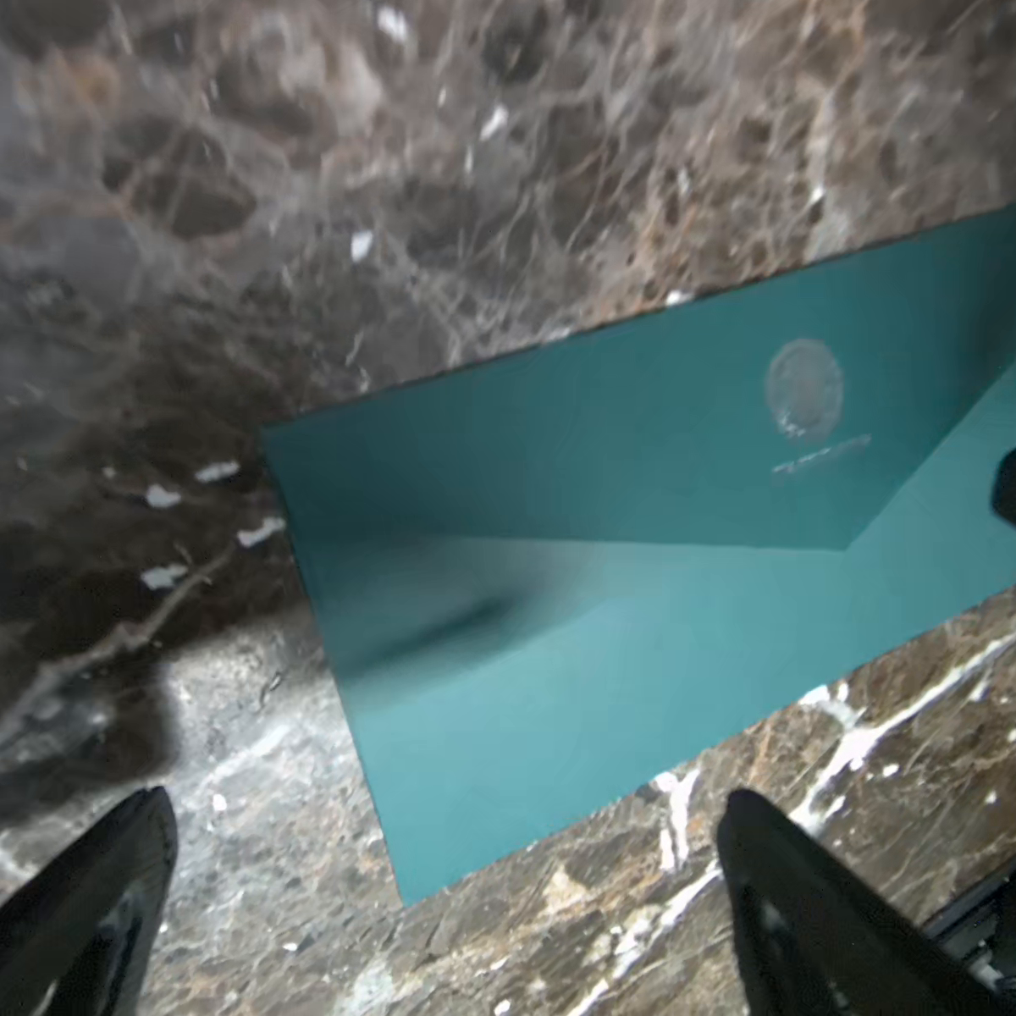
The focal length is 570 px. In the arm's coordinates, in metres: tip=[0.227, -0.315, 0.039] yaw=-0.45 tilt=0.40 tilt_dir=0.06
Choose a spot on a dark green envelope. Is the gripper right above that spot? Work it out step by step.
Dark green envelope: at (623, 531)
Spot straight below the gripper: (388, 718)
Gap right in the image ≈ 0.054 m
Gap up in the image ≈ 0.033 m
Image right, in the arm's axes = (cos(yaw), sin(yaw)) = (cos(-0.45), sin(-0.45)) = (0.900, -0.435)
Image up, in the arm's axes = (-sin(yaw), cos(yaw)) = (0.435, 0.900)
Move = gap right · image right + gap up · image up = 0.054 · (0.900, -0.435) + 0.033 · (0.435, 0.900) = (0.063, 0.006) m
New position = tip + move = (0.227, -0.315) + (0.063, 0.006) = (0.290, -0.309) m
Length of the move = √(0.063² + 0.006²) = 0.063 m
Lined up (within 0.02 m)? 0.063 ≥ 0.02, so no
